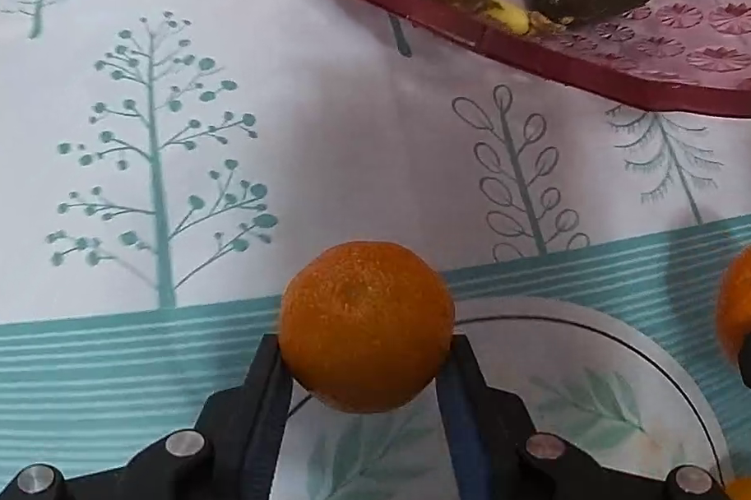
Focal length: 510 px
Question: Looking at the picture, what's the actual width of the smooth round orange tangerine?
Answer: roughly 3.8 cm

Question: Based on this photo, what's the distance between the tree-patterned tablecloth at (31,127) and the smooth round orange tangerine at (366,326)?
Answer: Estimated: 16.4 cm.

